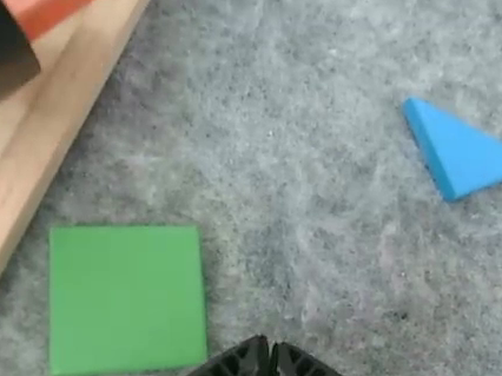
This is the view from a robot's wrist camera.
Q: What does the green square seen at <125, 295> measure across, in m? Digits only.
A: 0.037
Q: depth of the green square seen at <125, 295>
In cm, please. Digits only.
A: 13.3
